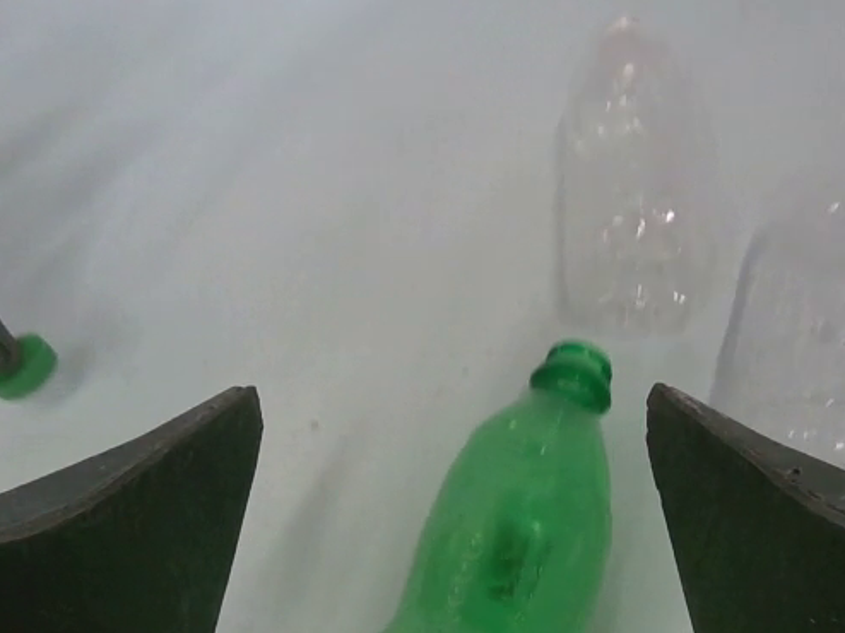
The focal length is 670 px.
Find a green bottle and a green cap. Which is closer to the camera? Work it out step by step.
Green bottle: pixel (484, 548), depth ≈ 21.9 cm
Green cap: pixel (575, 372), depth ≈ 25.7 cm
Depths: 21.9 < 25.7
Closer to the camera: green bottle
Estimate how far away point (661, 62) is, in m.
0.432
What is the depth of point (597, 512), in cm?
23.4
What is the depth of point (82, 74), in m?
0.516
